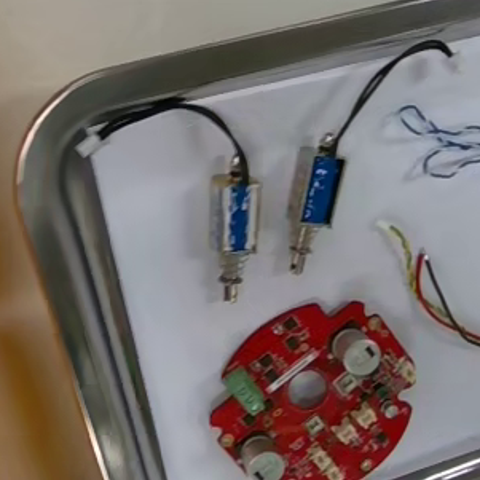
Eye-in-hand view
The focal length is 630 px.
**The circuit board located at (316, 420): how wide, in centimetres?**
9.1 centimetres

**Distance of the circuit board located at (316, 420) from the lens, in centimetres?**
28.1 centimetres

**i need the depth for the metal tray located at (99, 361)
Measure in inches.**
9.1 inches

